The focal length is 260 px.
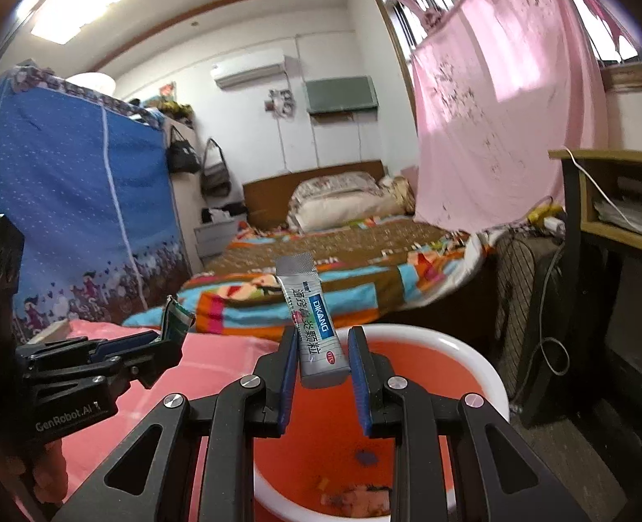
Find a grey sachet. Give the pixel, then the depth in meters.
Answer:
(312, 317), 0.123 meters

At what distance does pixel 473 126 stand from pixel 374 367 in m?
1.35

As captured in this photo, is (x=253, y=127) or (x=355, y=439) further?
(x=253, y=127)

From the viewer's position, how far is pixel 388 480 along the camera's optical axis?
31.1cm

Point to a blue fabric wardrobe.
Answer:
[72, 198]

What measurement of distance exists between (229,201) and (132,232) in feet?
4.79

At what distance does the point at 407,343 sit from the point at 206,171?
103.97 inches

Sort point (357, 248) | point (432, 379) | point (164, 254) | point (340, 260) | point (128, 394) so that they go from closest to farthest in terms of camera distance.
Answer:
point (128, 394) < point (432, 379) < point (340, 260) < point (357, 248) < point (164, 254)

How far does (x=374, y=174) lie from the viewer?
2453 mm

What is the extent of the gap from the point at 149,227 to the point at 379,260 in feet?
4.53

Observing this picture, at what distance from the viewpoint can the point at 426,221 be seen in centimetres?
151.0

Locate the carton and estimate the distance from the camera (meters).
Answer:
[176,317], 0.146 meters

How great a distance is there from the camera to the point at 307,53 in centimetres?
216.3

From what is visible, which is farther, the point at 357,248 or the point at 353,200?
the point at 353,200

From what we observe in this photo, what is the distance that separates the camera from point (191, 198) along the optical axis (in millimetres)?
2151

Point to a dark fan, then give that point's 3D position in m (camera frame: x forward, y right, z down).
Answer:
(526, 298), at (0.474, 0.503, 0.087)

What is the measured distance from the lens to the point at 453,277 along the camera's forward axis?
1.945 feet

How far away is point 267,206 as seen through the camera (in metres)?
2.45

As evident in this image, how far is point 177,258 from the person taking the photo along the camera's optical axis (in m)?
1.67

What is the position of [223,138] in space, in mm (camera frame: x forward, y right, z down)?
(2375, -1042, -1319)

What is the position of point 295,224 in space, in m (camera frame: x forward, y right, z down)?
(2.090, -0.210, -0.301)
